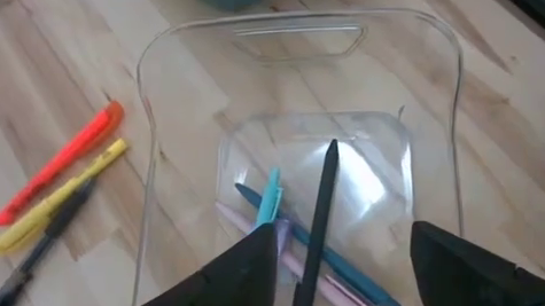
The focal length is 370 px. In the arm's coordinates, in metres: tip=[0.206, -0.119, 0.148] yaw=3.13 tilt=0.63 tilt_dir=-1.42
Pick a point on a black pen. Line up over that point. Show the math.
Black pen: at (313, 238)
Going straight down, the gripper lands at: (349, 256)
Error right in the image ≈ -0.025 m
Error up in the image ≈ 0.012 m
Image right, in the arm's axes = (cos(yaw), sin(yaw)) = (cos(3.13), sin(3.13)) = (-1.000, 0.012)
Image up, in the arm's axes = (-sin(yaw), cos(yaw)) = (-0.012, -1.000)
Move = error right * image right + error up * image up = -0.025 * (-1.000, 0.012) + 0.012 * (-0.012, -1.000) = (0.025, -0.012) m
Target = tip + move = (0.206, -0.119) + (0.025, -0.012) = (0.231, -0.131) m
Distance to move = sqrt(0.025^2 + (-0.012)^2) = 0.028 m
Already lined up (within 0.02 m)? 0.028 >= 0.02, so no
